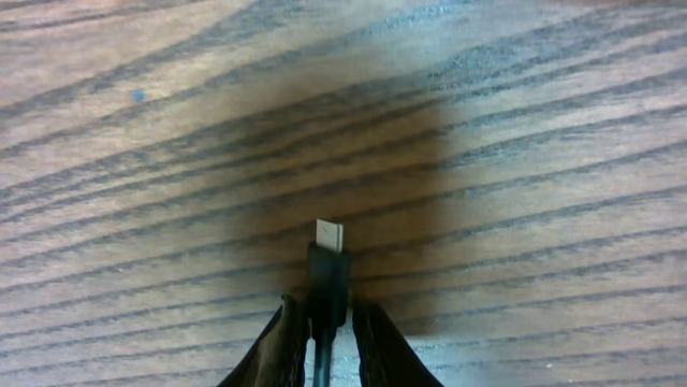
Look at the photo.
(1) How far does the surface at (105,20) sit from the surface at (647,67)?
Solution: 13 centimeters
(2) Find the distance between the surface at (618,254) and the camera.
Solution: 9 centimeters
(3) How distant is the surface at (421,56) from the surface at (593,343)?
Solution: 9 centimeters
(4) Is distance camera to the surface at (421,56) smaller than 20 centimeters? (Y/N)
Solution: Y
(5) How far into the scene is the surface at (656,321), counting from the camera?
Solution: 9 centimeters
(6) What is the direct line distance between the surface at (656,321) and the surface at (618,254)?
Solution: 2 centimeters
